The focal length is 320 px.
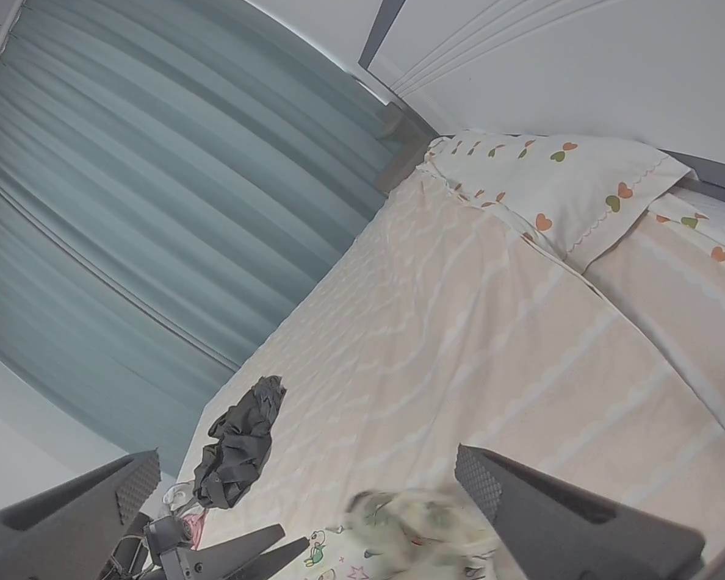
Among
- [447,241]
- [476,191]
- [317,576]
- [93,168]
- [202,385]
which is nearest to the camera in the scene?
[317,576]

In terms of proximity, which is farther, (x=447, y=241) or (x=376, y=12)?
(x=376, y=12)

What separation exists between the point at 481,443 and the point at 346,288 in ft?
2.609

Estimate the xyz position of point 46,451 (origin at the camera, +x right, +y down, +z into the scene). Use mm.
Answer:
(-2469, 1326, 1541)

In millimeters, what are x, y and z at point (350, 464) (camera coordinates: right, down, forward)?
(-12, 304, 512)

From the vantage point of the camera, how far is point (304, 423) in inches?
29.00

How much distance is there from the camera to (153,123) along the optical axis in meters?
1.273

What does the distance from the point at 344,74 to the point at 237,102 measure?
0.540m

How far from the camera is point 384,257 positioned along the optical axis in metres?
0.932

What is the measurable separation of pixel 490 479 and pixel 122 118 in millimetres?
1956

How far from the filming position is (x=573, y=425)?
28.5cm

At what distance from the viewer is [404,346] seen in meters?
0.605

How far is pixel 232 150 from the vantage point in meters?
1.405

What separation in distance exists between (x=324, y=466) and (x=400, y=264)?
444 millimetres

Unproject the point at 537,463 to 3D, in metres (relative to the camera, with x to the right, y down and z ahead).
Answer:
(0.190, 0.176, 0.291)

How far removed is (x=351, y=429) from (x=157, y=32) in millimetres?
1935

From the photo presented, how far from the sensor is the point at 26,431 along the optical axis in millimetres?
1495

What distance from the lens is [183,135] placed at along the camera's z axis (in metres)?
1.330

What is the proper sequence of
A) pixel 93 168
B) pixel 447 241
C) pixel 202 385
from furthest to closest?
pixel 202 385, pixel 93 168, pixel 447 241

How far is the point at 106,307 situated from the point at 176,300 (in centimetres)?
53.0

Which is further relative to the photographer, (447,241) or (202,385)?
(202,385)

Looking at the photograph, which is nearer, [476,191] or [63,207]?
[476,191]

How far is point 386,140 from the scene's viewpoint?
1.487m
